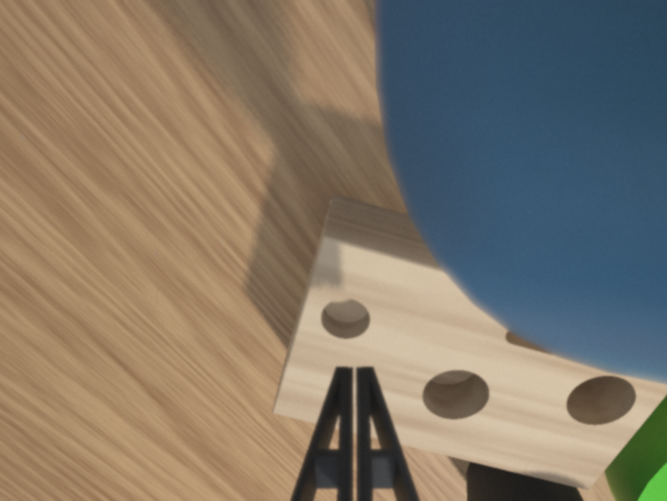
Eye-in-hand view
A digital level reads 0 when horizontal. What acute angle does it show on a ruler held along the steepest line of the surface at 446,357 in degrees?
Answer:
~0°
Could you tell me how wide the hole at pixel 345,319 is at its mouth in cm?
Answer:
~1.3 cm
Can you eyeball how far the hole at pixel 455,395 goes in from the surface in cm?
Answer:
~1.5 cm
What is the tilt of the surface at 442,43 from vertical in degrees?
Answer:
~36°
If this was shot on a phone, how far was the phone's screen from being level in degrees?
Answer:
~28°
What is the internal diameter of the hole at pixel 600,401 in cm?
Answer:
~1.9 cm
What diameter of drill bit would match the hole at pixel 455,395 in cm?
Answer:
~1.9 cm
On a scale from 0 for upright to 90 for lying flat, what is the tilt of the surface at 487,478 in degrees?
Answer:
~7°
